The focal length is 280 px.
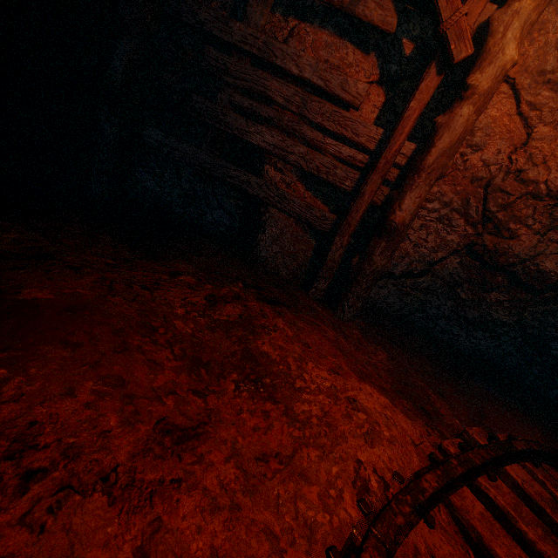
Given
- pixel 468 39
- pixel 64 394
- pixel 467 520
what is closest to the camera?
pixel 64 394

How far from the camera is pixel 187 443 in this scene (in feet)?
3.68

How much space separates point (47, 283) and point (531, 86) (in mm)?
4797

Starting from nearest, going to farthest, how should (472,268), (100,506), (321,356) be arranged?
(100,506)
(321,356)
(472,268)

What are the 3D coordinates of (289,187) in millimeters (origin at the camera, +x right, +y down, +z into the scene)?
(135, -1137, 3447)

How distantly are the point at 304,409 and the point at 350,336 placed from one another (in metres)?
1.74

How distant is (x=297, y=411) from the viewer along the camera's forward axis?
1.53 meters

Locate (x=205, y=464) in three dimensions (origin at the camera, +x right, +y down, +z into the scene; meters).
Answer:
(-0.29, 0.73, 1.09)

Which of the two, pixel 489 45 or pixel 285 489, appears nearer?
pixel 285 489

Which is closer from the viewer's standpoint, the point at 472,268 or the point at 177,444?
the point at 177,444

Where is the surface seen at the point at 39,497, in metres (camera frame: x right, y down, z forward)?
(-0.65, 0.60, 0.76)

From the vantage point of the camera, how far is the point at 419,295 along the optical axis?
4234 mm

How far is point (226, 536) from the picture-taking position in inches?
35.7

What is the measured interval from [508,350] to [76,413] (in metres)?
5.55

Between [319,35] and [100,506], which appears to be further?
[319,35]

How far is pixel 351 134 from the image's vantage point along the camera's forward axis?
3082 millimetres

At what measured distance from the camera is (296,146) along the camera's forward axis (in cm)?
320

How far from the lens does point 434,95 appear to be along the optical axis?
10.6ft

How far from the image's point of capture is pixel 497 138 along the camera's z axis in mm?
3254

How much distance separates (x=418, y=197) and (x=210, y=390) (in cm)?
271

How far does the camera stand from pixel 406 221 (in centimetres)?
296

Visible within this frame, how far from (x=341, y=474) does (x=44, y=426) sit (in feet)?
3.97

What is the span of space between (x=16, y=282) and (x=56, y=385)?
0.81 metres
